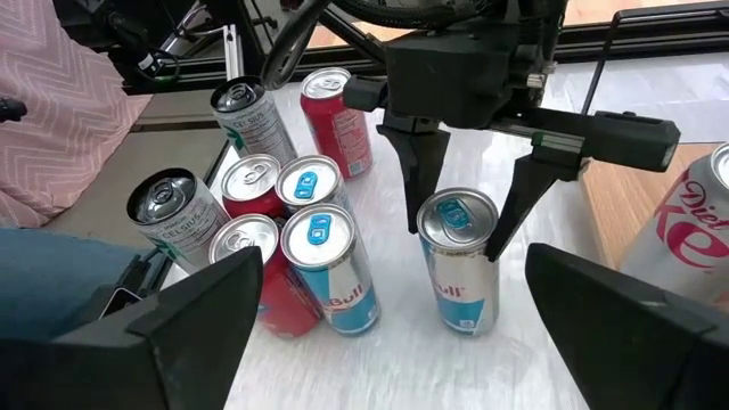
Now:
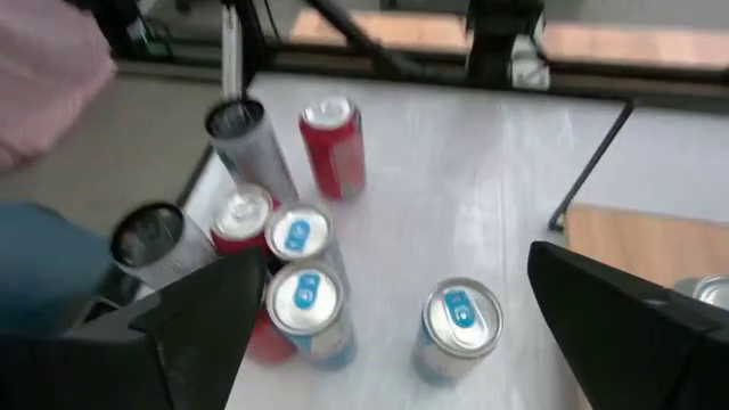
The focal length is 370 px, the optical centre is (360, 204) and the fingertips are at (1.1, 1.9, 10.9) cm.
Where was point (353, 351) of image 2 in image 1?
[376, 311]
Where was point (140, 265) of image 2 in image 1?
[154, 222]
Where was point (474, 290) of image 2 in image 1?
[466, 195]
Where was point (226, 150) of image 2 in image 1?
[231, 123]
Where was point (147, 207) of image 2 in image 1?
[162, 174]
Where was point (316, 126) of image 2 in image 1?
[315, 97]
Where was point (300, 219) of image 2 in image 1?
[307, 170]
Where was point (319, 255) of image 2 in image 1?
[328, 199]
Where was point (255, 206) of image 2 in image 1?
[263, 172]
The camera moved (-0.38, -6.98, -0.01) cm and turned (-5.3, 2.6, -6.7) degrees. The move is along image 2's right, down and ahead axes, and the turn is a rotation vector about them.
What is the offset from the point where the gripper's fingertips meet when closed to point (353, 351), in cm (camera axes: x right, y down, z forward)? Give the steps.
In image 1: (376, 311)
Lens distortion: small
Corrected for the turn = (376, 311) rotated by (5.3, -2.6, 6.7) degrees = (349, 275)
Parallax in y = 275 - 351 = -76 px
Pixels from centre = 275 - 204 = 71 px
Depth = (focal length · move down - pixels from centre · move ahead) / parallax = (370 · (-6.98) - 71 · (-0.01)) / (-76) = (-2582.6 - (-0.71)) / (-76) = -2581.89 / (-76) = 34.0 cm
Right of the camera = (x - centre x) · depth / focal length = (353 - 360) · 34.0 / 370 = -0.6 cm
Down from the camera = (y - centre y) · depth / focal length = (351 - 204) · 34.0 / 370 = 13.5 cm
Offset = (right, down, depth) - fingertips = (-0.6, 13.5, 34.0) - (1.1, 1.9, 10.9) = (-1.7, 11.6, 23.1) cm
Would the fingertips close on that exact spot? no
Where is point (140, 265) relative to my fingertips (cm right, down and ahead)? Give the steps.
In image 1: (154, 222)
Lens distortion: small
Corrected for the turn = (154, 222) rotated by (5.3, -2.6, 6.7) degrees = (132, 162)
Parallax in y = 162 - 265 = -103 px
Pixels from centre = 162 - 204 = -42 px
Depth = (focal length · move down - pixels from centre · move ahead) / parallax = (370 · (-6.98) - (-42) · (-0.01)) / (-103) = (-2582.6 - 0.42) / (-103) = -2583.02 / (-103) = 25.1 cm
Right of the camera ≈ -15.1 cm
Down from the camera ≈ 4.2 cm
Offset = (right, down, depth) - fingertips = (-15.1, 4.2, 25.1) - (1.1, 1.9, 10.9) = (-16.2, 2.3, 14.2) cm
Would the fingertips close on that exact spot? no
